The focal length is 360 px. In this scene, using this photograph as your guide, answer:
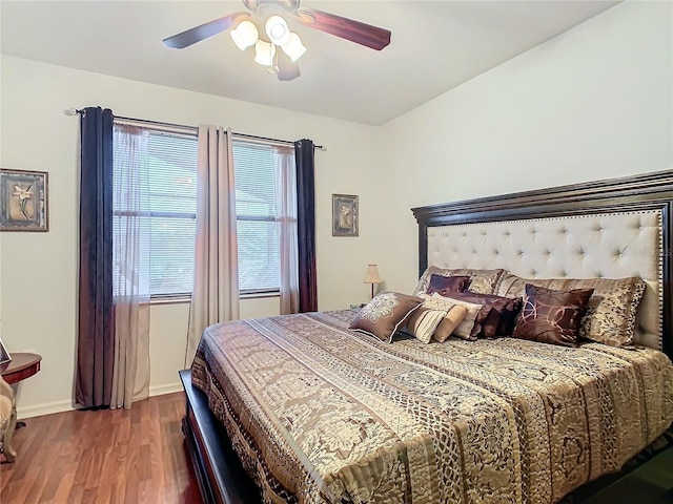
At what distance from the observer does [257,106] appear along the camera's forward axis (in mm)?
3637

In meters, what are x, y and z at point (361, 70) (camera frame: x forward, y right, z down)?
(2.95, 0.20, -1.47)

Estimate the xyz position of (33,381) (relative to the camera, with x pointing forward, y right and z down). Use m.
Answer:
(2.80, -2.34, 1.00)

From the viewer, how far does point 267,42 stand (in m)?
2.07

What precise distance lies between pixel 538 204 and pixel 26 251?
150 inches

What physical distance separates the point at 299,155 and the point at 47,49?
208 centimetres

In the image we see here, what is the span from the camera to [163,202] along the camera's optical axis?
10.8 ft

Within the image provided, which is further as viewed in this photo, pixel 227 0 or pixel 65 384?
pixel 65 384

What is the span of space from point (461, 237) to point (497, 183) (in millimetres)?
536

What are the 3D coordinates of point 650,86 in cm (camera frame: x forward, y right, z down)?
(206, 178, -94)

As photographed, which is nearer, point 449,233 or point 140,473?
point 140,473

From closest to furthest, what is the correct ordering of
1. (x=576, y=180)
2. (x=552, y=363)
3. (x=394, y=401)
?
(x=394, y=401), (x=552, y=363), (x=576, y=180)

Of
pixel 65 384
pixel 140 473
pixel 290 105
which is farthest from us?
pixel 290 105

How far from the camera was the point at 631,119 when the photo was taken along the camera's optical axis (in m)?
2.14

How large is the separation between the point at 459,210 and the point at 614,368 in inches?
70.5

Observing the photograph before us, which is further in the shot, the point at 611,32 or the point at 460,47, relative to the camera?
the point at 460,47

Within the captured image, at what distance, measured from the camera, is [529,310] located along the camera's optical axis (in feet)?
7.14

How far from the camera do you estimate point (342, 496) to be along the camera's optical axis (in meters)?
0.89

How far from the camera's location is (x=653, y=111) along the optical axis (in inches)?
81.0

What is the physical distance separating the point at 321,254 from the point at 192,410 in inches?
88.8

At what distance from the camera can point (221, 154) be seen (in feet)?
11.0

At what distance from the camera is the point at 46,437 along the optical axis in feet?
8.07

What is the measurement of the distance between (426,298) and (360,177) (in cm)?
216
